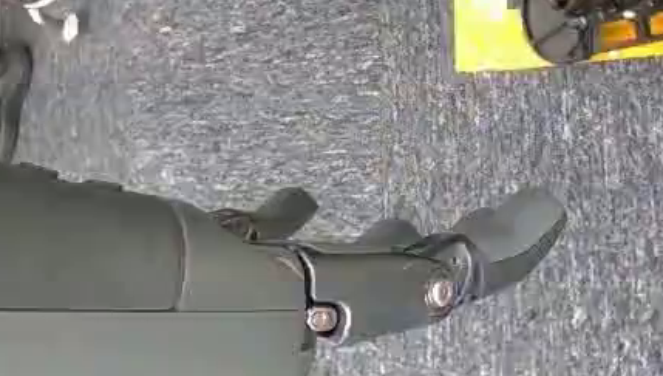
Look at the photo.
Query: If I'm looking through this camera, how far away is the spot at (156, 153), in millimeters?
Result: about 1112 millimeters
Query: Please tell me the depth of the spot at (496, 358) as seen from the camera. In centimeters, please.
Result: about 71.8 centimeters
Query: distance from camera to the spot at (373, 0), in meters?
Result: about 0.812 meters
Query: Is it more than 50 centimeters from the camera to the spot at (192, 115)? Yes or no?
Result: yes
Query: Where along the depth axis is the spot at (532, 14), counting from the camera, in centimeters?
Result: about 65.3 centimeters
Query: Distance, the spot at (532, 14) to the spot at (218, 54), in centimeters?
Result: about 50.7 centimeters
